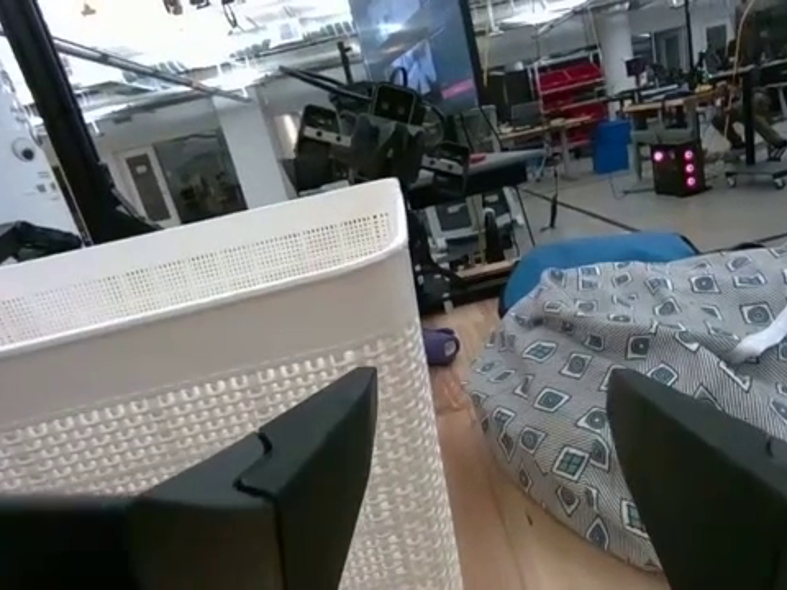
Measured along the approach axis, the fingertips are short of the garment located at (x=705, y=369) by sixteen centimetres.
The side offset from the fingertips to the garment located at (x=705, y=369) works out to thirteen centimetres right.
